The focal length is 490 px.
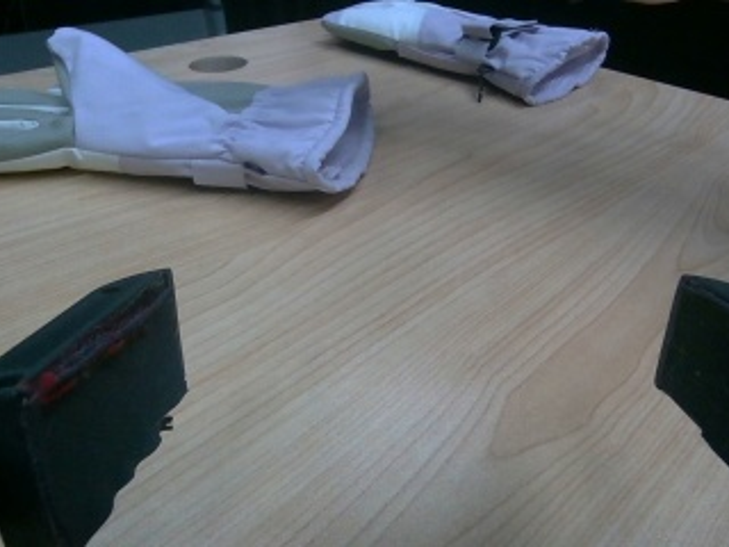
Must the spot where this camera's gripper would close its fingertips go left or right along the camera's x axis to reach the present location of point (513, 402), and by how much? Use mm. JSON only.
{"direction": "right", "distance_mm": 34}

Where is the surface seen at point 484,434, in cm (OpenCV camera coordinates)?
(3.5, 4.7, 14.3)

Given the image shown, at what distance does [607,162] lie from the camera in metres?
0.282

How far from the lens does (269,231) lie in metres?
0.226

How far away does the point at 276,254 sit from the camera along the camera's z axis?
0.213 m

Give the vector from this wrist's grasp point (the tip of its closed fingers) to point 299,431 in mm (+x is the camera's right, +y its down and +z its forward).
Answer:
(-31, 40, 32)

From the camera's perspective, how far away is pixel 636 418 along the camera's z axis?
5.82 inches

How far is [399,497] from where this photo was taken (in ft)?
0.422

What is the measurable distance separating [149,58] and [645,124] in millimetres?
411

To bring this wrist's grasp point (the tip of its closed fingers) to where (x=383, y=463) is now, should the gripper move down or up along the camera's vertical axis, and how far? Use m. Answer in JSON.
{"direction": "down", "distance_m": 0.046}

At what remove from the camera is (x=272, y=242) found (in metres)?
0.220

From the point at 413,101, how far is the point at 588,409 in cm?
26.7

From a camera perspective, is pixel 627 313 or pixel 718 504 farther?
pixel 627 313

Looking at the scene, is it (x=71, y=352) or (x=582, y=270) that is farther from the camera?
(x=582, y=270)

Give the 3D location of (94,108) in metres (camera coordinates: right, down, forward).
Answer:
(-0.137, -0.084, 0.250)

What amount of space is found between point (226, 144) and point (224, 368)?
116mm

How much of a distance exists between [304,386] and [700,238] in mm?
193

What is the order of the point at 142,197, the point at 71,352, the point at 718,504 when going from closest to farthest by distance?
the point at 71,352 < the point at 718,504 < the point at 142,197

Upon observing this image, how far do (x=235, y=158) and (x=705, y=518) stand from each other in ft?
0.709

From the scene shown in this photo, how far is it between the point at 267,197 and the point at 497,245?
0.381 feet

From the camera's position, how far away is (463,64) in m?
0.377

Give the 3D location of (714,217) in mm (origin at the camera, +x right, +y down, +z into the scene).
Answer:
(171, -27, 236)

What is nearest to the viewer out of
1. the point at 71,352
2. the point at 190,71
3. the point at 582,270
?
the point at 71,352

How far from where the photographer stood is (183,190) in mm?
256

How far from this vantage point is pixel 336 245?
21.8cm

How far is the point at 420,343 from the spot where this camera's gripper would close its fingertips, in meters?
0.063

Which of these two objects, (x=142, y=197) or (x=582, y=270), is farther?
(x=142, y=197)
